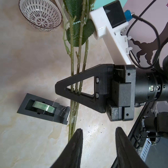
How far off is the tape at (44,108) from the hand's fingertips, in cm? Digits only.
17.5
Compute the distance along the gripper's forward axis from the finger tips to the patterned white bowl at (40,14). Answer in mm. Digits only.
325
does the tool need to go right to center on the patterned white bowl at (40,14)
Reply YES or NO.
NO
